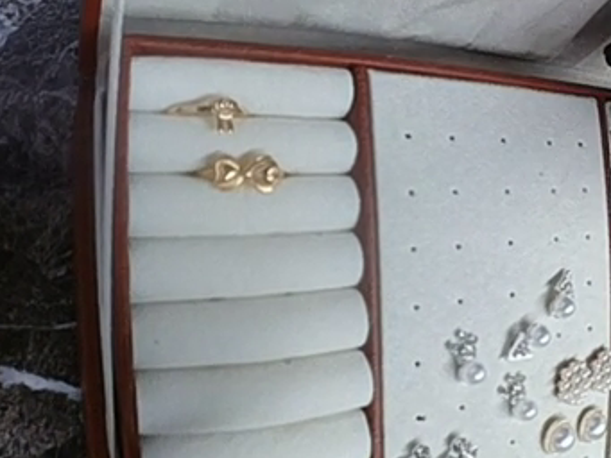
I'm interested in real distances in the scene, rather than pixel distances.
Input: How much is the distance from pixel (x=414, y=213) to pixel (x=176, y=40)?
Output: about 73 mm
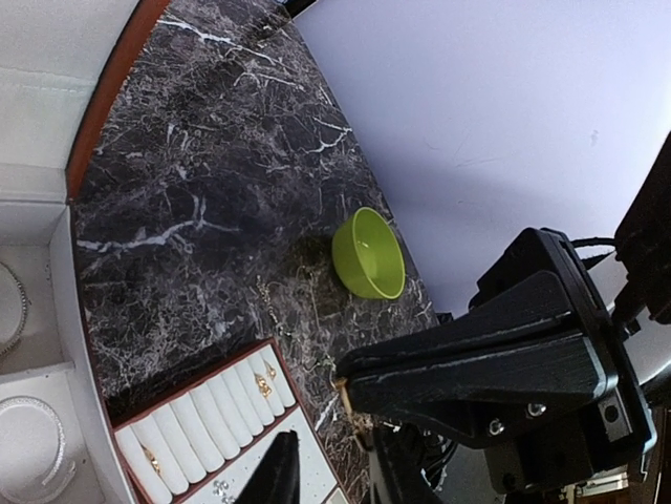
Input: How much is the distance from pixel (x=514, y=408) to pixel (x=539, y=344)?
Output: about 29 mm
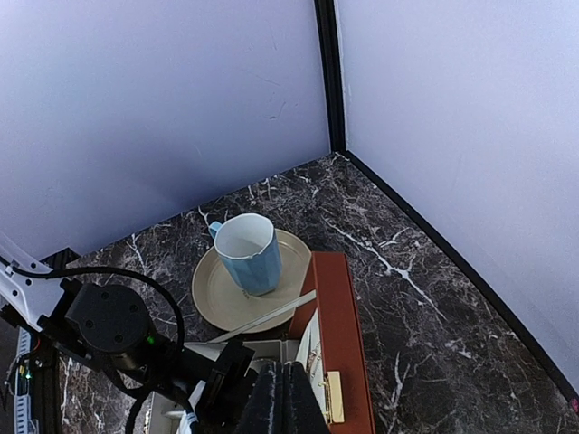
Input: How much is the distance from pixel (x=166, y=96) to pixel (x=166, y=265)?
Output: about 324 mm
